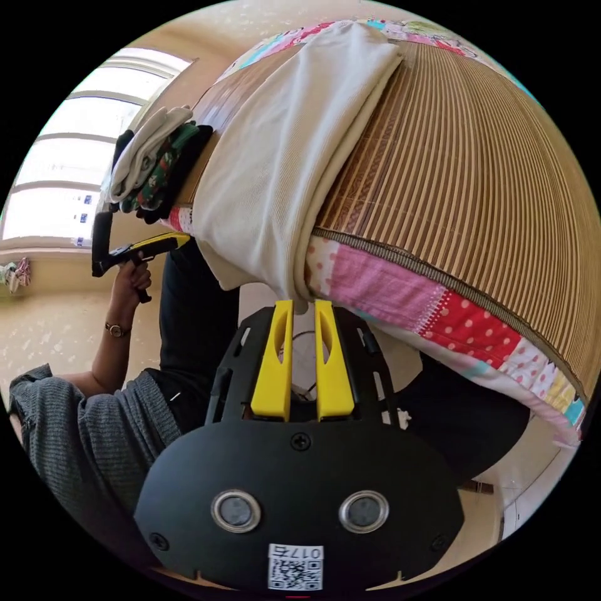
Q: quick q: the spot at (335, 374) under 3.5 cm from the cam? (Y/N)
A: N.
